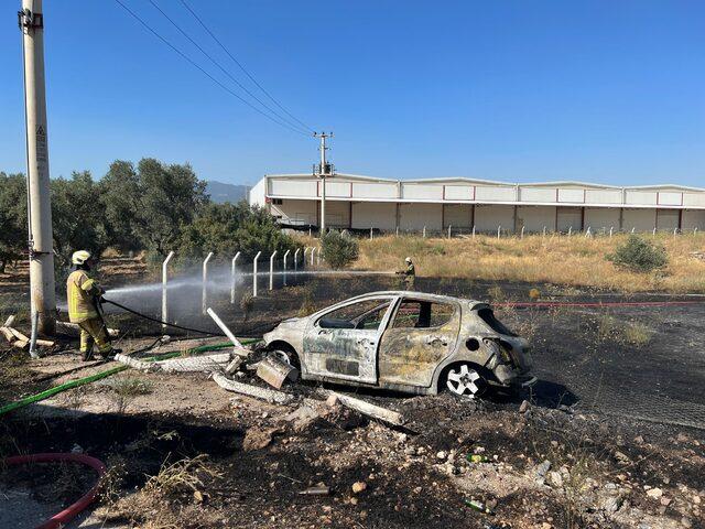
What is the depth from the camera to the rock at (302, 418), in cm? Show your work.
Opposite edges: (290, 428), (316, 409)
Actual span across the line of sight ≈ 33.7 cm
Apparent span = √((316 − 290)² + (428 − 409)²) = 32 px
Focal length ≈ 510 px
Depth = focal length × actual span ÷ apparent span = 510 × 33.7 ÷ 32 = 537.1 cm
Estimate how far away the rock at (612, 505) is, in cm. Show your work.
Opposite edges: (602, 504), (622, 504)
Actual span across the line of sight ≈ 15.4 cm
Apparent span = 622 − 602 = 20 px
Depth = focal length × actual span ÷ apparent span = 510 × 15.4 ÷ 20 = 392.7 cm
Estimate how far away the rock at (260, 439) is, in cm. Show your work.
Opposite edges: (243, 439), (274, 439)
Actual span across the line of sight ≈ 29.7 cm
Apparent span = 274 − 243 = 31 px
Depth = focal length × actual span ÷ apparent span = 510 × 29.7 ÷ 31 = 488.6 cm
